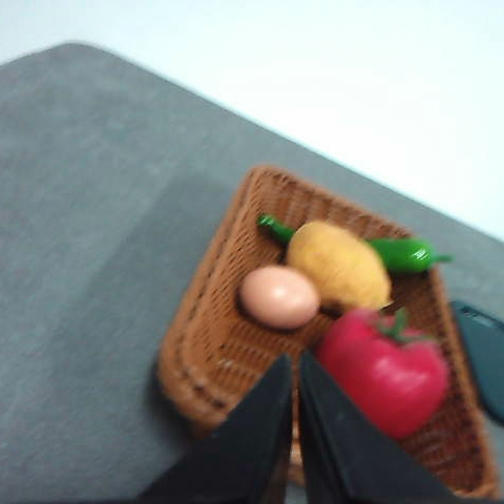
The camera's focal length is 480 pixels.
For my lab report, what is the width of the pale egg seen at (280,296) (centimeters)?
5.9 centimeters.
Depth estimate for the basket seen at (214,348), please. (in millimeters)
300 millimeters.
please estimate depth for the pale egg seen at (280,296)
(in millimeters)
328 millimeters.
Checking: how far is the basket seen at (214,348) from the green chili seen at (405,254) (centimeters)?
20.0 centimeters.
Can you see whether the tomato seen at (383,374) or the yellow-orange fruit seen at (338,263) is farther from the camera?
The yellow-orange fruit.
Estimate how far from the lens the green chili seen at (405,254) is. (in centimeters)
42.1 centimeters.
